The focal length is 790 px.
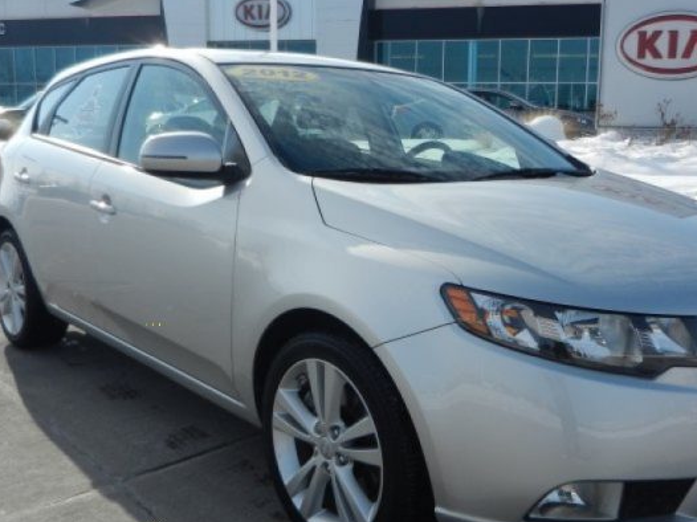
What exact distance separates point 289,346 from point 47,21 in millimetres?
42745

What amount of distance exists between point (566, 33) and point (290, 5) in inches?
452

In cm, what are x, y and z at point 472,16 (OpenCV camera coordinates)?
(518, -1023, 3283)

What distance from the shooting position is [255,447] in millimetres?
3445

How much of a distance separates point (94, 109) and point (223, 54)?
0.90m

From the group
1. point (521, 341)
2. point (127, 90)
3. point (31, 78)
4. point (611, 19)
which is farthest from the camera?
point (31, 78)

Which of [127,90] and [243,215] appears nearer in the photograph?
[243,215]

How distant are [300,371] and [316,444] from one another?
0.78 ft

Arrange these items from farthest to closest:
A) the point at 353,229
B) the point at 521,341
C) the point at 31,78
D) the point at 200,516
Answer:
the point at 31,78 → the point at 200,516 → the point at 353,229 → the point at 521,341

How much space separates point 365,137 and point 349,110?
0.70ft

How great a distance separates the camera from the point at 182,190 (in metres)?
3.13

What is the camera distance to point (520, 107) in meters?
21.1

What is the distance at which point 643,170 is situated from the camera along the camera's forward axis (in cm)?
1052

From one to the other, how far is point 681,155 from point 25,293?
10.1m

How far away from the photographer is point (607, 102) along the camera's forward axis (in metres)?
15.5

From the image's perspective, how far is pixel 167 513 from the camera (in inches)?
115

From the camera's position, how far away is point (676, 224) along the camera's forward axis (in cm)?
263

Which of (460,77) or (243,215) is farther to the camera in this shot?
(460,77)

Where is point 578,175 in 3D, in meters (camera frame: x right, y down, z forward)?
(0.99, -0.37, 3.36)

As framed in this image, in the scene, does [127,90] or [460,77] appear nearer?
[127,90]

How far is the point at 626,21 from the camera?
15.3 m

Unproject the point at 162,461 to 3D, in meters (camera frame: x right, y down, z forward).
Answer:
(-0.76, 0.82, 3.32)

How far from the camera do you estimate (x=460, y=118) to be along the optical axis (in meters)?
3.66
